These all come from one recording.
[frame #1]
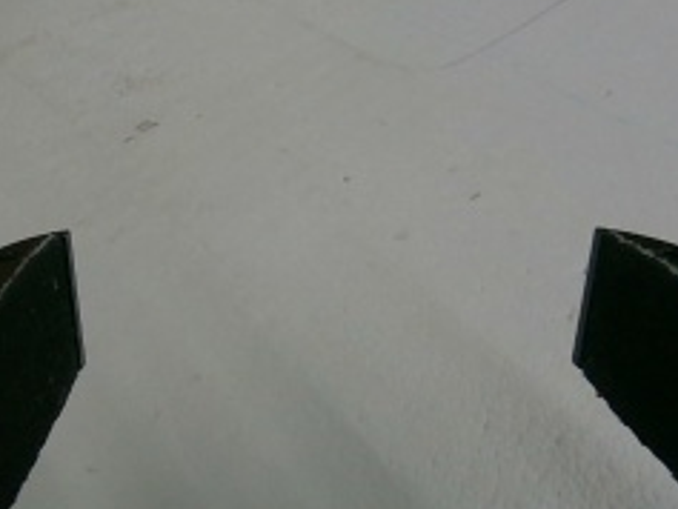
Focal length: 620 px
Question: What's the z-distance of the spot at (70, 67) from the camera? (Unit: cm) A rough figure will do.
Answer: 26 centimetres.

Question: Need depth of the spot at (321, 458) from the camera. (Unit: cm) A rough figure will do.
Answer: 15 centimetres.

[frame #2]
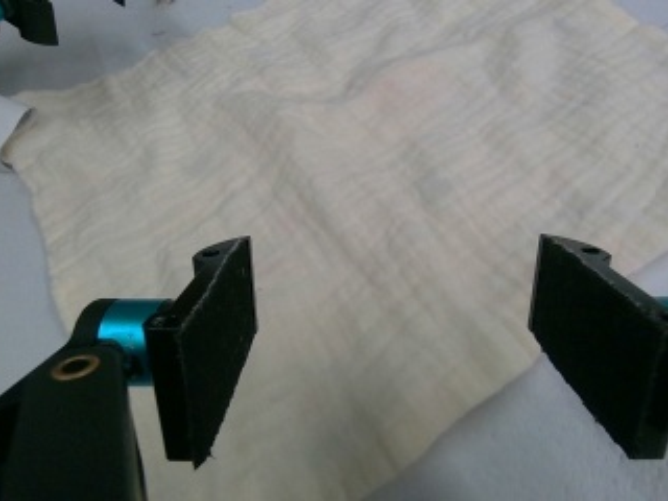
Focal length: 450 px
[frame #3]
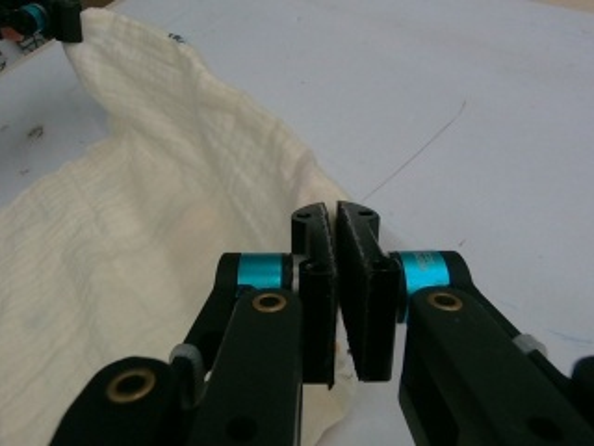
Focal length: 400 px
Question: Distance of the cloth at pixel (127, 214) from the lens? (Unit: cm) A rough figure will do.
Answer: 26 centimetres.

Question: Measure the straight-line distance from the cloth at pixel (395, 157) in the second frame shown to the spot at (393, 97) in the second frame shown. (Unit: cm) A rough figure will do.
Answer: 4 centimetres.

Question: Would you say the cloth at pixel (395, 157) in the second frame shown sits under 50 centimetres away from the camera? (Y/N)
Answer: Y.

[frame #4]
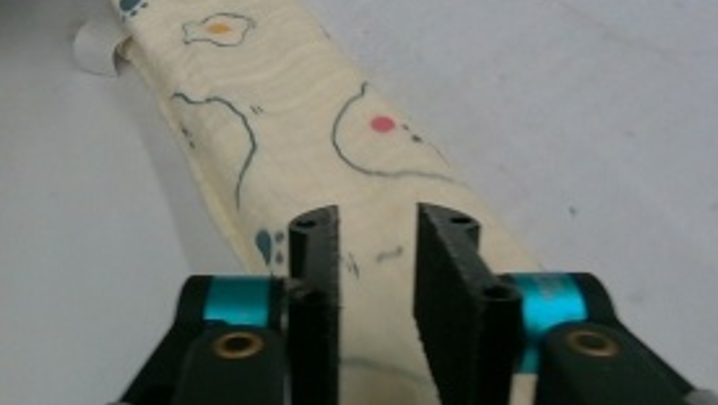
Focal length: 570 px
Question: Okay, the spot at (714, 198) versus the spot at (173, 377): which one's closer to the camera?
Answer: The spot at (173, 377).

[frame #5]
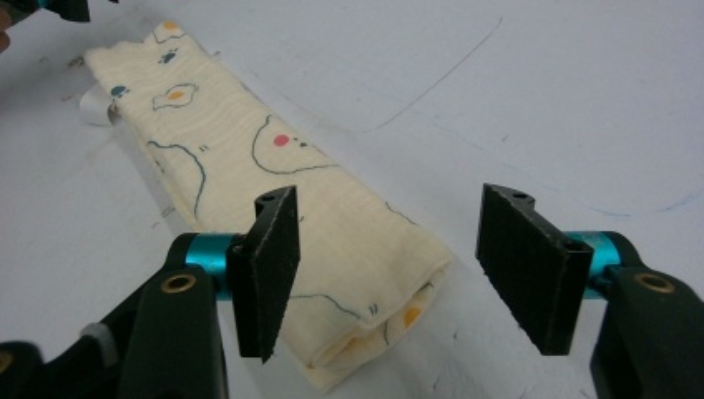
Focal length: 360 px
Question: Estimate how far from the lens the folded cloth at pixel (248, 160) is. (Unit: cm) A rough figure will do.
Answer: 18 centimetres.

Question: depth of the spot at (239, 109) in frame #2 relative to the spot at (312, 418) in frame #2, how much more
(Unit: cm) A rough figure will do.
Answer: 10 centimetres.

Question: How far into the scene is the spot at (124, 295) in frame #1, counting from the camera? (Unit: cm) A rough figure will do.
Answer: 18 centimetres.

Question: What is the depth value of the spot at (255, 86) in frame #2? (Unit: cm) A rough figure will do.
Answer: 25 centimetres.

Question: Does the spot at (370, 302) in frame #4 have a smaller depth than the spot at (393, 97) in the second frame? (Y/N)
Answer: Y.

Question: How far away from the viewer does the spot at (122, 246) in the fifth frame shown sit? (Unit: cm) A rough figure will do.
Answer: 19 centimetres.

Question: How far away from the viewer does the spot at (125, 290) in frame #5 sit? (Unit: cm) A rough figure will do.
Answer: 18 centimetres.

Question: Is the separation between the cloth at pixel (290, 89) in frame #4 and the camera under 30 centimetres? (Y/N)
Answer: Y.

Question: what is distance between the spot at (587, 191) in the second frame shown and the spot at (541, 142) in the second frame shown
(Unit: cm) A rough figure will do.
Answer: 3 centimetres.

